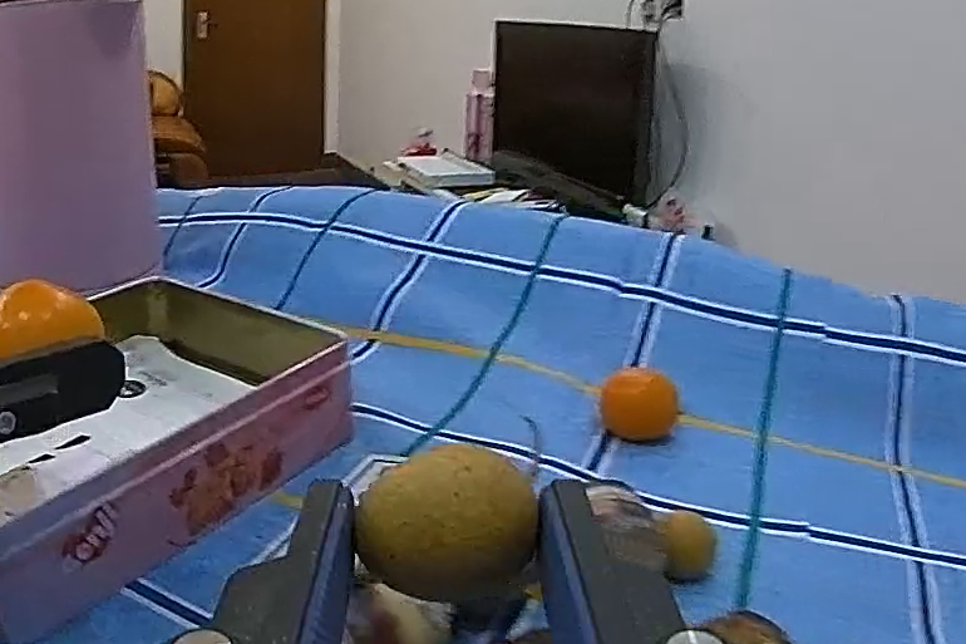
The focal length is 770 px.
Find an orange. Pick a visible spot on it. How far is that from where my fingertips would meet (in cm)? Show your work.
Where the fingertips would meet: at (444, 516), depth ≈ 12.9 cm
Orange: at (635, 404), depth ≈ 36.2 cm
Forward = object depth - fingertip depth = 36.2 - 12.9 = 23.3 cm
Right of the fingertips ≈ 9.4 cm
Down from the fingertips ≈ 1.2 cm
Straight-line distance = √(forward² + right² + down²) = √(23.3² + 9.4² + 1.2²) = 25.2 cm
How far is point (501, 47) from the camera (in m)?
2.356
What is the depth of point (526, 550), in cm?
11.3
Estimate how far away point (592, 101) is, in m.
1.986
